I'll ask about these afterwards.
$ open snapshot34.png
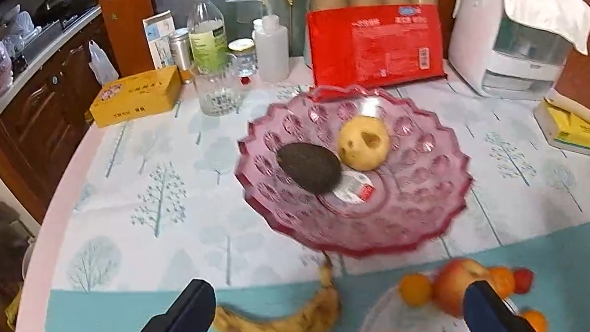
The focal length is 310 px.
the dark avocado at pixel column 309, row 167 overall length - 3 inches.
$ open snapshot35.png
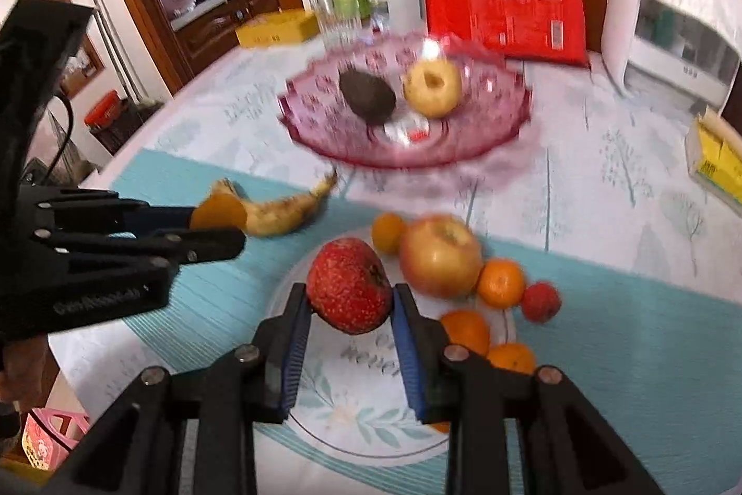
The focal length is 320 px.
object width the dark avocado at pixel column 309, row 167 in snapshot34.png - 2 inches.
